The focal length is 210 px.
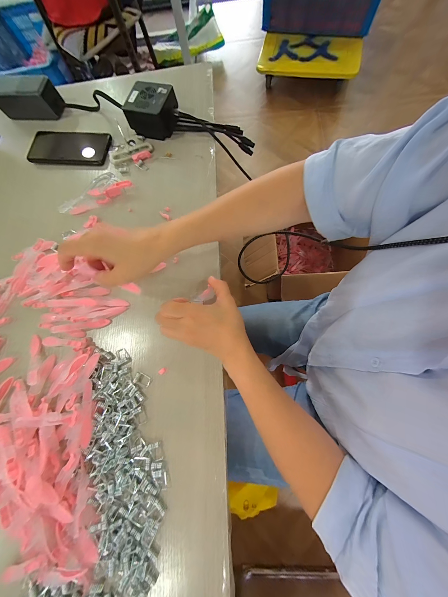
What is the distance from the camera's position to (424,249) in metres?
0.190

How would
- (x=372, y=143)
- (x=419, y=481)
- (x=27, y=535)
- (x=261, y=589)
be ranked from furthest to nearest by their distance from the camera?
(x=261, y=589)
(x=27, y=535)
(x=372, y=143)
(x=419, y=481)

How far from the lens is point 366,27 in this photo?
126.6 centimetres

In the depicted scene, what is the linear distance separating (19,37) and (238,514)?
115.39 inches

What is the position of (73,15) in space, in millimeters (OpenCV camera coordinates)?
(-697, -1305, 972)

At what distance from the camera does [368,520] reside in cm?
18.2

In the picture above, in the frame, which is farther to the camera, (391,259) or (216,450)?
(216,450)

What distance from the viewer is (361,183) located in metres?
0.211

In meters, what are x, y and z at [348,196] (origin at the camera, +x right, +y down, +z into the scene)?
(0.134, -0.110, 0.228)

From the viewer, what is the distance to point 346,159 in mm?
218

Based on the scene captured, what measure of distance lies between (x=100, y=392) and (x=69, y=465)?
0.083m

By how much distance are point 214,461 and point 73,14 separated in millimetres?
1803

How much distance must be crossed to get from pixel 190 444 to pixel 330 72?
185.9 cm

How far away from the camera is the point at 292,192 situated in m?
0.247

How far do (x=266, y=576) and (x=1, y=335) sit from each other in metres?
1.141

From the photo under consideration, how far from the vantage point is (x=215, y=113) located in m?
1.332

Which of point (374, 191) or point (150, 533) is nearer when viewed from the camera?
point (374, 191)

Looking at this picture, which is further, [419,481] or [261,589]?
[261,589]

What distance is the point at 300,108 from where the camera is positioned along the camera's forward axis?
1.390 meters

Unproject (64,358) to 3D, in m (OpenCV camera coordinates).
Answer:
(-0.236, 0.090, 0.312)

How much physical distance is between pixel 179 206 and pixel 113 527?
45.3 centimetres

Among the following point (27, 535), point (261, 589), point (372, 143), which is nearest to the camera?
point (372, 143)

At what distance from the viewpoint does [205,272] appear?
0.338 m
